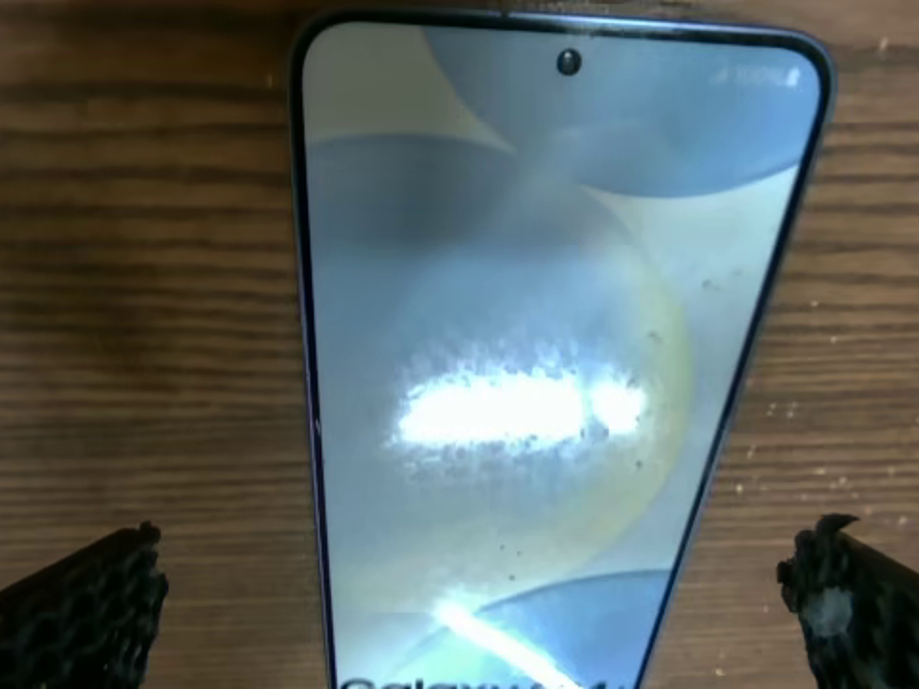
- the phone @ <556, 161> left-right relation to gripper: Right
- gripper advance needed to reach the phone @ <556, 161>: 1.0 inches
